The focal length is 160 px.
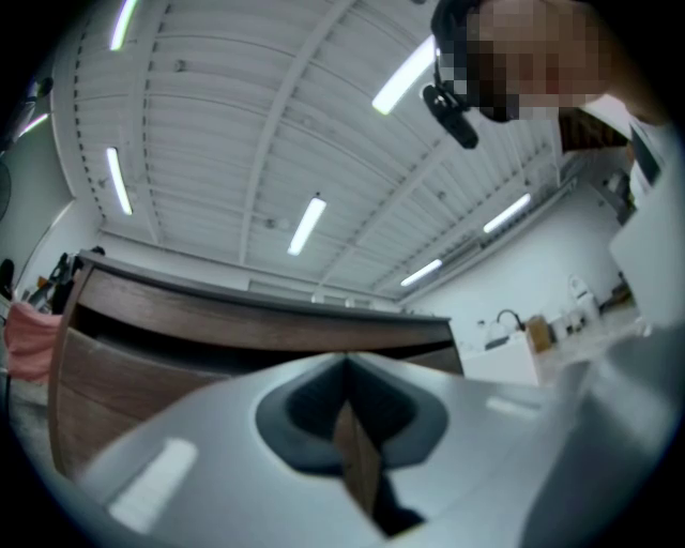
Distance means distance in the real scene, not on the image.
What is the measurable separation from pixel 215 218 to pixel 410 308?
5.628 meters

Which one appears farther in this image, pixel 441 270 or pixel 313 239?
pixel 441 270

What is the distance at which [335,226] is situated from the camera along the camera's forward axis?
2.760 metres

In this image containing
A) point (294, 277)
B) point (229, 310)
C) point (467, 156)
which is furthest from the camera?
point (294, 277)

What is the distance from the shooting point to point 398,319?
0.990 ft

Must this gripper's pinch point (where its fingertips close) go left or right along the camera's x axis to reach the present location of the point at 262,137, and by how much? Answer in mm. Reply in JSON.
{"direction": "left", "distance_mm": 867}

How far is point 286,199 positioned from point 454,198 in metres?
2.821

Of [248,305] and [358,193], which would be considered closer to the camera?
[248,305]

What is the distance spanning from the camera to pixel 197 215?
2.093 m

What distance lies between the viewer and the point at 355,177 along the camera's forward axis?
2.029 meters

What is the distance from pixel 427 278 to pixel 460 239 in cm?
155.9

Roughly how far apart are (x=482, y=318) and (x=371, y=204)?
12.381ft

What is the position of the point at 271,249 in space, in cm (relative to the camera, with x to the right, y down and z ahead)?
(-145.4, -49.5, 307.1)

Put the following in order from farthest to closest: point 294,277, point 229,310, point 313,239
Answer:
point 294,277
point 313,239
point 229,310

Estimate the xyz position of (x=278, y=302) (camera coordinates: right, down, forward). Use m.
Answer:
(-0.082, 0.036, 0.194)

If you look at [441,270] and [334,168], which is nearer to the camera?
[334,168]

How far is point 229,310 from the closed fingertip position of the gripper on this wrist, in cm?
15.1

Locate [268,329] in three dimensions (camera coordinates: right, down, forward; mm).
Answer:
(-90, 66, 177)

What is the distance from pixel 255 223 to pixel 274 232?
378 millimetres

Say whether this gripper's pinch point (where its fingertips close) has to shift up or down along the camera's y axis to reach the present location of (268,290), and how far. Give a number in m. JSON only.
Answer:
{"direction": "down", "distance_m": 0.308}

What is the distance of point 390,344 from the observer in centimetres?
26.8

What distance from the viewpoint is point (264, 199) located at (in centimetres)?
214.0

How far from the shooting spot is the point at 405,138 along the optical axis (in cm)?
158.4

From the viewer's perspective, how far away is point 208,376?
0.395 feet

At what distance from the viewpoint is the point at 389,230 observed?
9.708ft

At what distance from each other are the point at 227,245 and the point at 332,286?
2650 millimetres

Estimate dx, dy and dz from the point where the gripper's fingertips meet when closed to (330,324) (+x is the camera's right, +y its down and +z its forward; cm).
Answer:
(-2.7, 2.0, 11.6)
